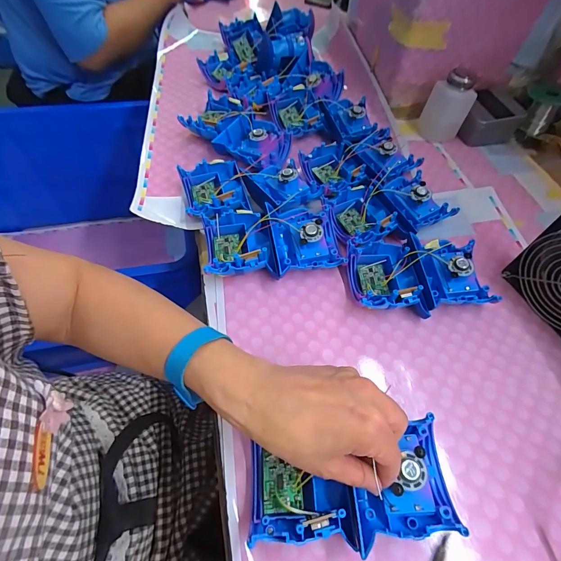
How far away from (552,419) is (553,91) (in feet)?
1.76

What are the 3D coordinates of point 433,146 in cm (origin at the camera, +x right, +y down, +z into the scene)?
(25.8, -22.6, 54.8)

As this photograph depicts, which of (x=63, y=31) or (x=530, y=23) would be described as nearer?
(x=530, y=23)

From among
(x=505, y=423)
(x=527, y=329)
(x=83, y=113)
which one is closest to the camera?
(x=505, y=423)

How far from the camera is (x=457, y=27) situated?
48.3 cm

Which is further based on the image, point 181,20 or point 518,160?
point 181,20

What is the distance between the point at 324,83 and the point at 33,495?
61.8cm

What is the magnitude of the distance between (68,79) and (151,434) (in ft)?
2.65

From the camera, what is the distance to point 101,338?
0.28 metres

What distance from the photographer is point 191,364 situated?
23.8 cm

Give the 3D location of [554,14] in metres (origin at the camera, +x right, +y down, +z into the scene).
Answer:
(0.417, -0.405, 0.486)

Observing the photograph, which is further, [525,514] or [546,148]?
[546,148]

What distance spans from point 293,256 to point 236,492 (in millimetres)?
242

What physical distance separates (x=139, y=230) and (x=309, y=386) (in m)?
0.89

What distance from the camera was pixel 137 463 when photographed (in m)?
0.38

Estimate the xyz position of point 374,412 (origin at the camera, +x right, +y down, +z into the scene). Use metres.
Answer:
(0.059, 0.083, 0.209)

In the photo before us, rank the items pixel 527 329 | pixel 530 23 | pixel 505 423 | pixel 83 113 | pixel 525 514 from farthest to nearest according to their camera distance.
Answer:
1. pixel 83 113
2. pixel 530 23
3. pixel 527 329
4. pixel 505 423
5. pixel 525 514

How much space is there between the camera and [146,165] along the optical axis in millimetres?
474

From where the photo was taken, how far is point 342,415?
0.21m

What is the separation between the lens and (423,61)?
1.696 feet

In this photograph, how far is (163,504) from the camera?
0.39 metres

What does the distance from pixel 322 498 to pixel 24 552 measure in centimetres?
19.0

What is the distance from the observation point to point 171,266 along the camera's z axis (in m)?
0.52
